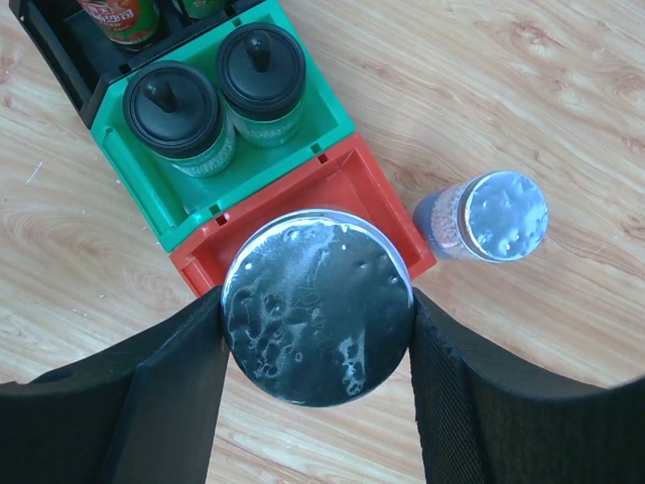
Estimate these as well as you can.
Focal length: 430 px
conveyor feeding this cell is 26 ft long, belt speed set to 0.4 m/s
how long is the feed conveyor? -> 26 ft
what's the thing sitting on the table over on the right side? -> a small jar with a silver top
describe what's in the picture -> A gripper holds a silver-topped container over a red bin joined to a green bin with two black-lidded jars and a black bin with more containers, with another silver-topped jar on the wood-look surface.
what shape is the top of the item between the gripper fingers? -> It's round, like a disc.
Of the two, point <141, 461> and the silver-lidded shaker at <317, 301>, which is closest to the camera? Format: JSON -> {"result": "point <141, 461>"}
